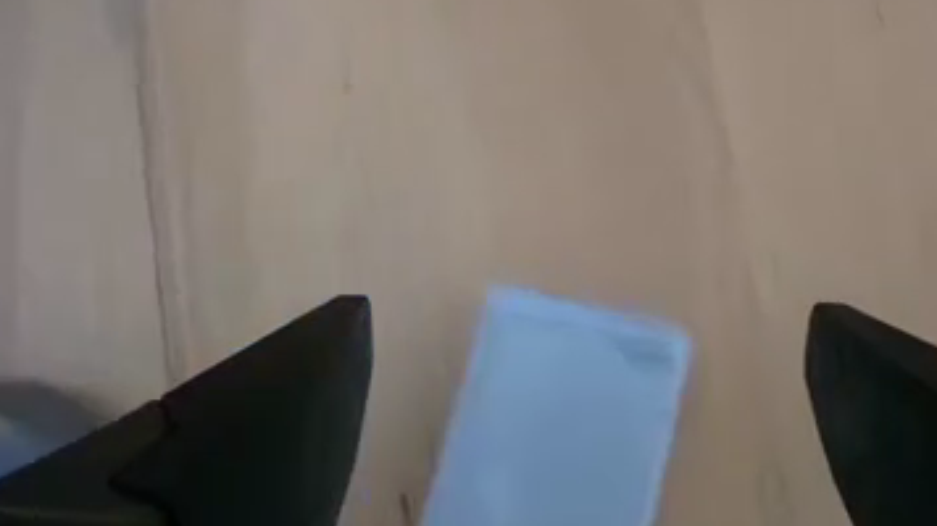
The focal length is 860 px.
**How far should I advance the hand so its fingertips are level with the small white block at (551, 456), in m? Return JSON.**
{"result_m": 0.014}

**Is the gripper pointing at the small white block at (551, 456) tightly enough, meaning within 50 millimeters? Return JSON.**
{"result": true}

